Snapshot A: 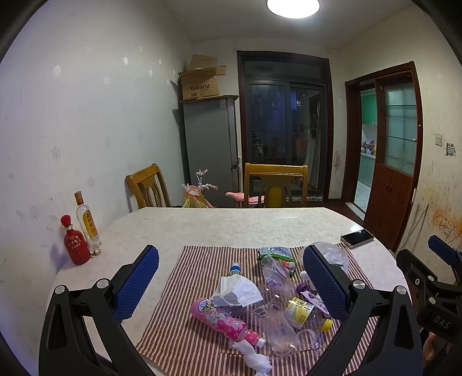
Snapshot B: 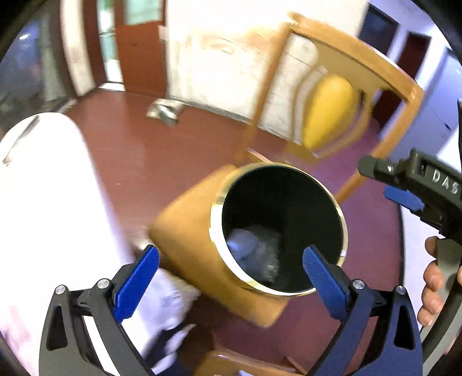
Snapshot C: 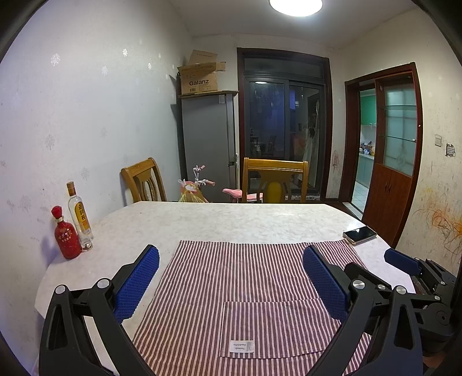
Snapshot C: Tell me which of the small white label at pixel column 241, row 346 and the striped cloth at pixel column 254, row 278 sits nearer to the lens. The nearer one is the small white label.
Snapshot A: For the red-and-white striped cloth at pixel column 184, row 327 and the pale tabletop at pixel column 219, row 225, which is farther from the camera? The pale tabletop.
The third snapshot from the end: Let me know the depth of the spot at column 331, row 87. Roughly 6.9 ft.
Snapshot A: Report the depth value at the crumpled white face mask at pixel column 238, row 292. I'd say 1.1 ft.
